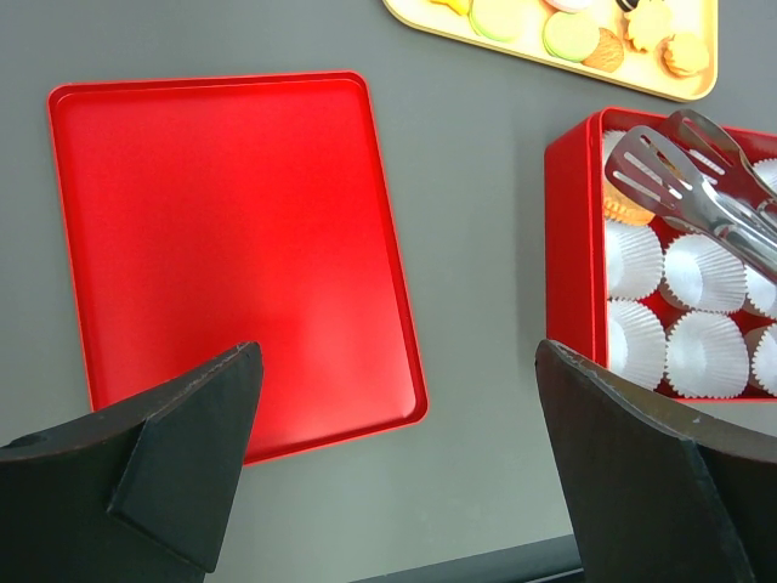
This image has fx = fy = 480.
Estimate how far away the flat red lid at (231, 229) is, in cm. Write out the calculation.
True size ≈ 24.9 cm
Edges: (207, 78), (269, 459)
Apparent size = √((269 − 207)² + (459 − 78)²) = 386 px
Distance from the camera = focal length × true size ÷ apparent size = 480 × 24.9 ÷ 386 = 31.0 cm
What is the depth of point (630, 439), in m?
0.088
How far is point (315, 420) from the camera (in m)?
0.307
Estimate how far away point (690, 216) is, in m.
0.322
